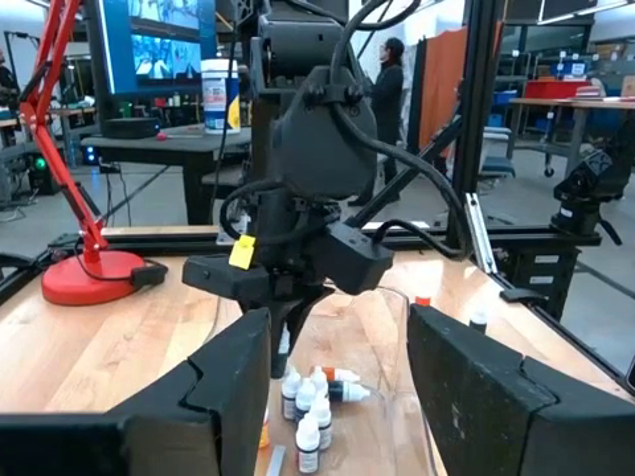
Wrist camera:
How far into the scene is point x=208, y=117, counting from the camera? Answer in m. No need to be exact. 1.3 m
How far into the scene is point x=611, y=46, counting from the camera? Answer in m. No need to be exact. 4.8 m
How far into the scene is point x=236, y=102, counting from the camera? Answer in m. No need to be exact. 1.3 m
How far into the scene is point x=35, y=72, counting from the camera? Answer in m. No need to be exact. 0.6 m
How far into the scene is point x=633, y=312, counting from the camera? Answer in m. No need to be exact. 2.4 m
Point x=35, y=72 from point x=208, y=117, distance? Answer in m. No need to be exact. 0.7 m
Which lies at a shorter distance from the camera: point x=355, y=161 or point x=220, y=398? point x=220, y=398
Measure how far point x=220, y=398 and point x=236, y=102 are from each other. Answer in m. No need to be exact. 1.3 m
